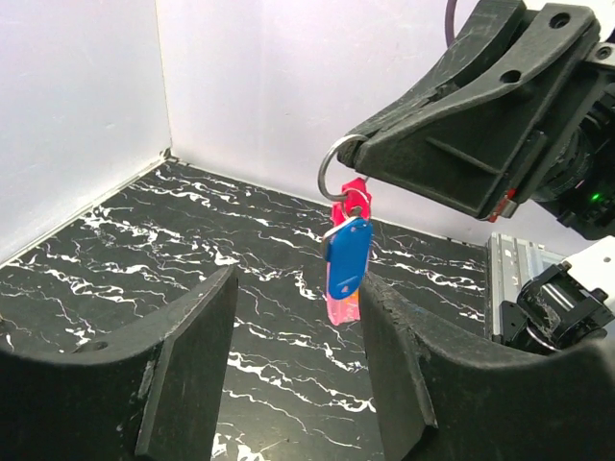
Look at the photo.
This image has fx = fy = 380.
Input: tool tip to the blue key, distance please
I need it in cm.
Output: 3.2 centimetres in a straight line.
